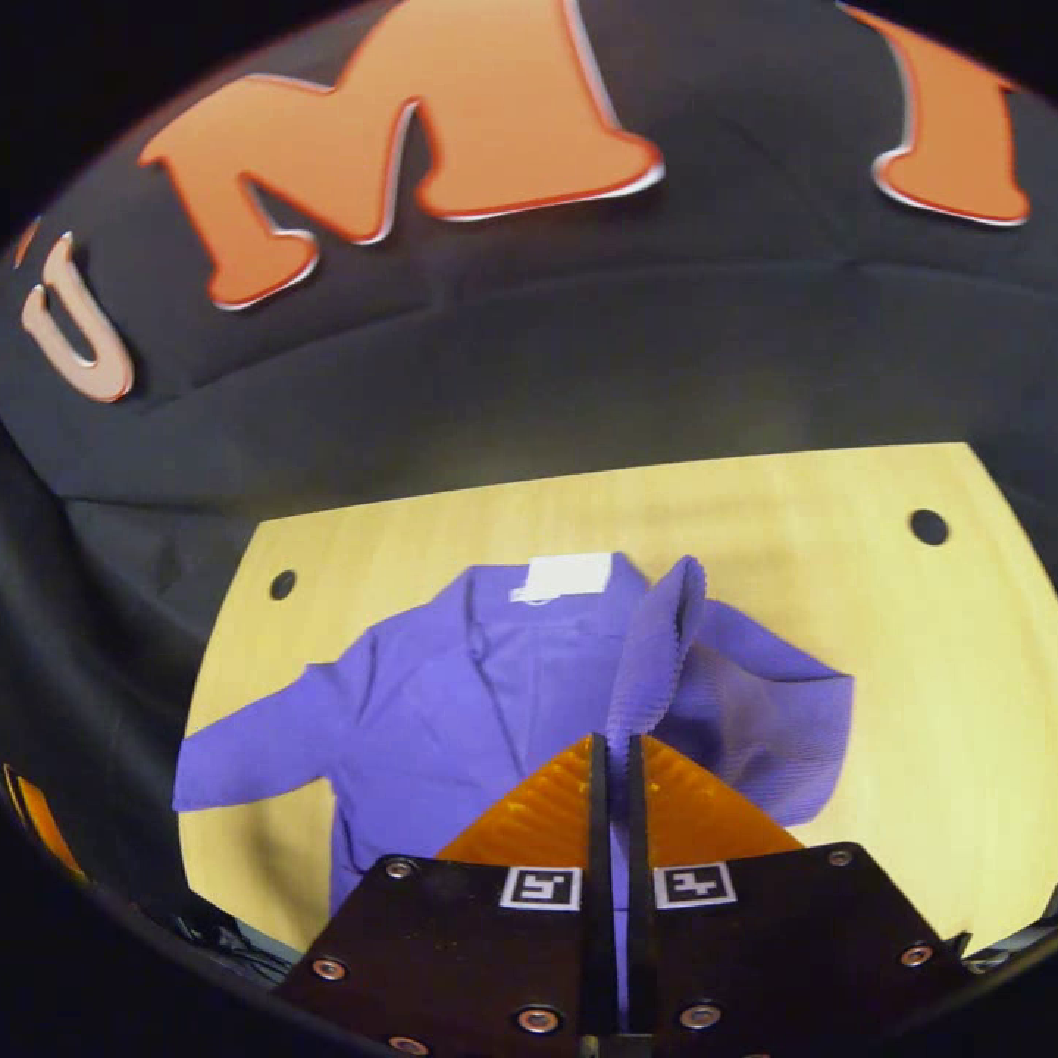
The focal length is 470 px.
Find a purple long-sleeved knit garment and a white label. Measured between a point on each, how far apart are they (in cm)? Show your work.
Purple long-sleeved knit garment: at (479, 706), depth ≈ 42.0 cm
White label: at (563, 573), depth ≈ 50.6 cm
Gap in the image plane ≈ 16.0 cm
Depth gap = 50.6 - 42.0 = 8.6 cm
Straight-line distance = √(gap in the image plane² + depth gap²) = √(16.0² + 8.6²) = 18.2 cm
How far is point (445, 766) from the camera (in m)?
0.375
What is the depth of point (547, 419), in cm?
48.0
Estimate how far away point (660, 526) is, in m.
0.533
